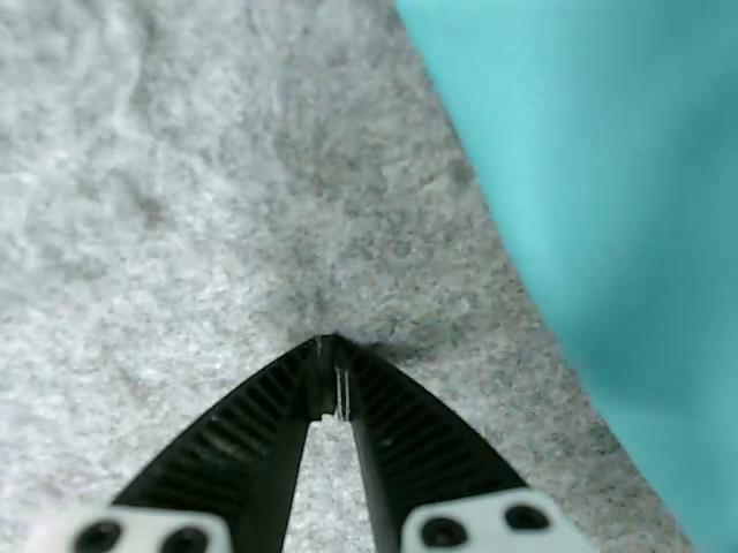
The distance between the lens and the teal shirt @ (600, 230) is 11.5 centimetres.
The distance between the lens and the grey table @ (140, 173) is 11.3 centimetres.
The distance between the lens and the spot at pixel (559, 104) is 10.4 centimetres.
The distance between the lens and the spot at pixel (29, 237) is 12.0 centimetres.
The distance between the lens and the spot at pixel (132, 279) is 12.8 centimetres.
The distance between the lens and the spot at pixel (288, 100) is 10.6 centimetres.
